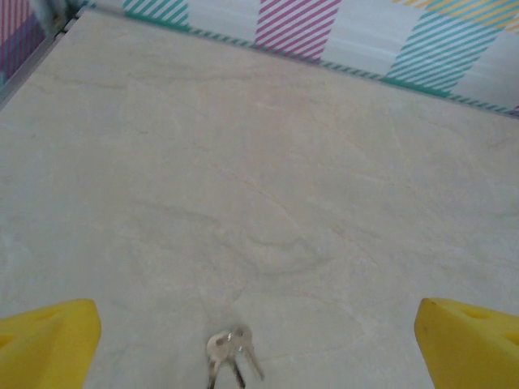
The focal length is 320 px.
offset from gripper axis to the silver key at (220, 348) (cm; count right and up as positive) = -2.5, -12.5
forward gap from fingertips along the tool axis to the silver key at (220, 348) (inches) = 3.4
